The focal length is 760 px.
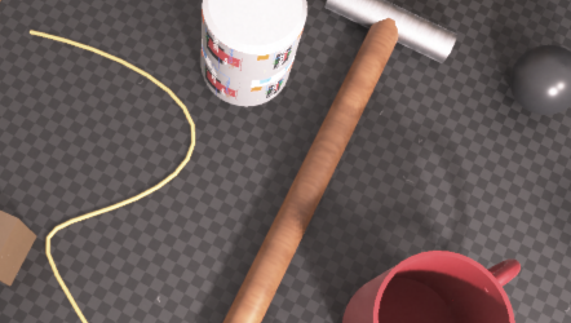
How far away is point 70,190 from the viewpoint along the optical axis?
58.6cm

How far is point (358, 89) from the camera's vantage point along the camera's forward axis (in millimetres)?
612

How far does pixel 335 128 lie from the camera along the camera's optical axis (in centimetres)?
60.0

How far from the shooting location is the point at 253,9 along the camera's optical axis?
1.730 ft

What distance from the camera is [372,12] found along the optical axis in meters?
0.634

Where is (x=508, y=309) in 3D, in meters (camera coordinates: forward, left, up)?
(0.491, -0.141, -0.094)

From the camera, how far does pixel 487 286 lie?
506mm

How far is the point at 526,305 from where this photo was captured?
0.603 metres

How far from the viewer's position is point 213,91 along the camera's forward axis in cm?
61.5

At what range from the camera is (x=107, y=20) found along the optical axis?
63.1 centimetres
